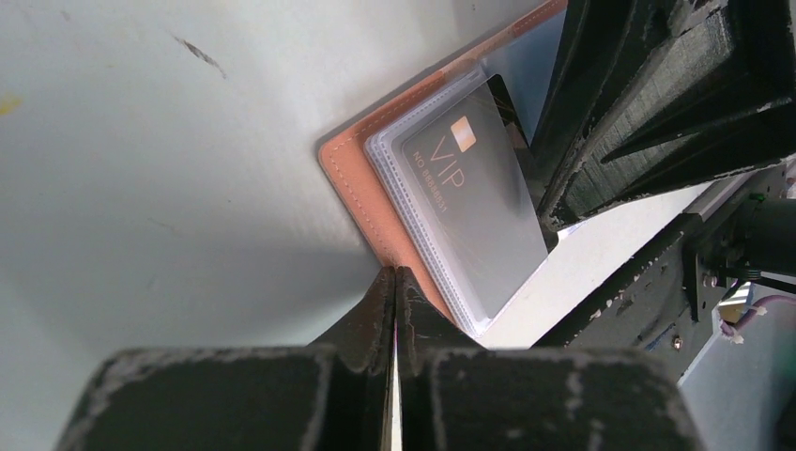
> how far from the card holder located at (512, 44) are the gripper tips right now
approx. 4.2 in
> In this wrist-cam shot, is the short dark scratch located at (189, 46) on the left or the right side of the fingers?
left
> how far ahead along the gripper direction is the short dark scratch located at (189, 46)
approx. 1.0 in
